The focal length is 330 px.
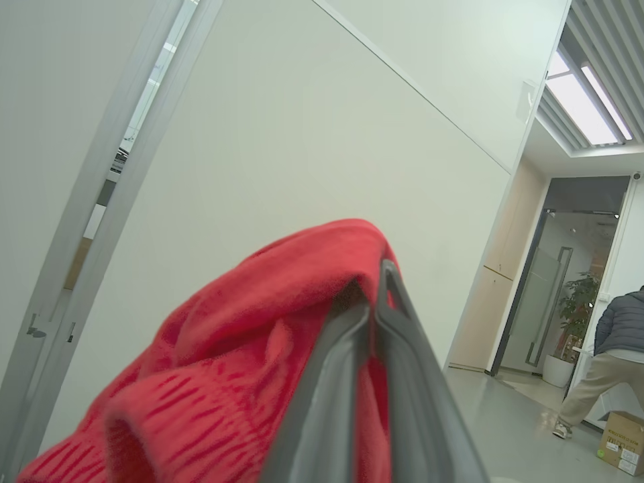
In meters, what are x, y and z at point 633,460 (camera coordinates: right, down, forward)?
(1.941, 1.381, 1.758)

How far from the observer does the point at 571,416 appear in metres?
2.085

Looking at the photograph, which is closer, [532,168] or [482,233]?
[482,233]

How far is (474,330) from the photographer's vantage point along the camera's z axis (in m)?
3.297

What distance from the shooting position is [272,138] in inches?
27.10

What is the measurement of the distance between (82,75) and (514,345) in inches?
165.84

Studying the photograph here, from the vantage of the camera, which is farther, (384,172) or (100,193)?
(384,172)

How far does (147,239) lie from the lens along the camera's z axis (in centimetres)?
62.1

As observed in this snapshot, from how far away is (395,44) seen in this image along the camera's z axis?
77.9cm

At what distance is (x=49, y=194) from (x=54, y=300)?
0.569 feet

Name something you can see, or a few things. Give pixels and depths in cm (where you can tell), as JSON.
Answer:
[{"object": "red cloth", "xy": [233, 376]}, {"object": "cardboard box", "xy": [626, 443], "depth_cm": 181.6}, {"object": "person", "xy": [637, 349], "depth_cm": 176.3}]

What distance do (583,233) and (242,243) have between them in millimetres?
4308

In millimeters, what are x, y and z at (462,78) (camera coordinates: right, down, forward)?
(399, -467, 887)

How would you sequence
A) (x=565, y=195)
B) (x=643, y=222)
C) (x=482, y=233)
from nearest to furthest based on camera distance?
1. (x=482, y=233)
2. (x=643, y=222)
3. (x=565, y=195)

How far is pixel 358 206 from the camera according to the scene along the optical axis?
0.798 meters

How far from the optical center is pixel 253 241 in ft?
2.296

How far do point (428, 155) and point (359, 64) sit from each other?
29.8 centimetres

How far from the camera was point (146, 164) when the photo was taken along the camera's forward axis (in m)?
0.603
